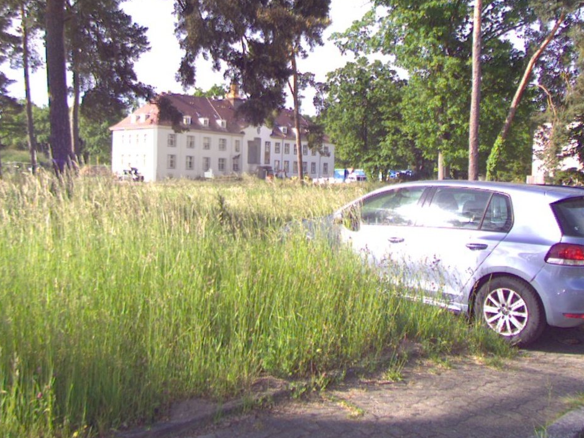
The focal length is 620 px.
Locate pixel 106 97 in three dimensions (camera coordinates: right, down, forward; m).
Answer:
(-3.90, -2.45, 12.63)

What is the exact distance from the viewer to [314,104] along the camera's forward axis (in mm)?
65711

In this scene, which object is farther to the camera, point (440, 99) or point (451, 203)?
point (440, 99)

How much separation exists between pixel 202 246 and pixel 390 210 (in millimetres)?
2147

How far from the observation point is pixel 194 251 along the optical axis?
4.57m

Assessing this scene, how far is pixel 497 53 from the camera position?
178 feet

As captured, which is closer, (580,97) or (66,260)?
(66,260)

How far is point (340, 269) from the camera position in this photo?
5.50 m

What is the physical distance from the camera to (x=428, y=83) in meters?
56.2

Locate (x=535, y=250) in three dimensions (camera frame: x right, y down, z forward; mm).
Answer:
(2172, 263, 5721)

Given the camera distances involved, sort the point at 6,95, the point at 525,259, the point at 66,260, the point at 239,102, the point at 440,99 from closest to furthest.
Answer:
the point at 66,260 < the point at 525,259 < the point at 239,102 < the point at 6,95 < the point at 440,99

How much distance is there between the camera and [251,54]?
420 inches

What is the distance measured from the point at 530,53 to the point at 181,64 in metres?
46.4

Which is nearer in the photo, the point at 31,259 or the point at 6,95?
the point at 31,259

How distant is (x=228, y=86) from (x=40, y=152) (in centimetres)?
6649

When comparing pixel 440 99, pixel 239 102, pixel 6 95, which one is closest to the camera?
pixel 239 102

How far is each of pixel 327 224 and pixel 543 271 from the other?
1.95 m

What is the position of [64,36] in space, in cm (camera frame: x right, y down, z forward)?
(-311, -240, 815)

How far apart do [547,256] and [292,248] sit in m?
2.28

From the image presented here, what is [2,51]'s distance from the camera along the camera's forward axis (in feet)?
162

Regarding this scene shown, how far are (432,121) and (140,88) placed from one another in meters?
45.5

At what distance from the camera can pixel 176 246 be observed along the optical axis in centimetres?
470

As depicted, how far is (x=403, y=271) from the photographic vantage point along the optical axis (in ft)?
19.8
